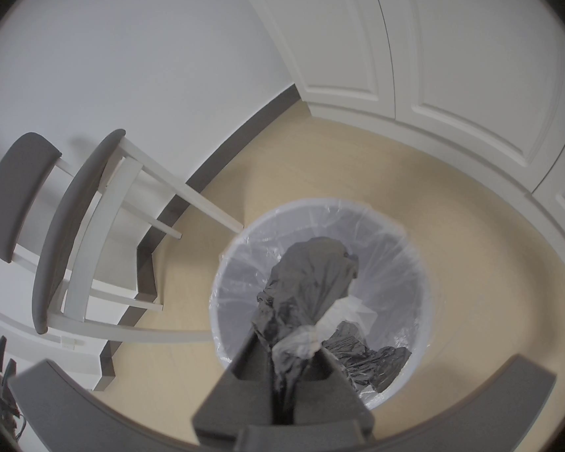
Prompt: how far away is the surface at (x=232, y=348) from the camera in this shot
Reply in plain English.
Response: In camera coordinates, the surface at (x=232, y=348) has a depth of 16.8 centimetres.

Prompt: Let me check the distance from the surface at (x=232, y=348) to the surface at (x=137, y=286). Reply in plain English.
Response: The estimated distance from the surface at (x=137, y=286) to the surface at (x=232, y=348) is 70.3 centimetres.

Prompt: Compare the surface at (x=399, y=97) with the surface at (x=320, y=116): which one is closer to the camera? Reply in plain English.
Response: Depth-wise, of the surface at (x=399, y=97) and the surface at (x=320, y=116), the nearer is the surface at (x=399, y=97).

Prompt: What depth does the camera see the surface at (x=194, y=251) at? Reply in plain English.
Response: In camera coordinates, the surface at (x=194, y=251) has a depth of 62.9 centimetres.

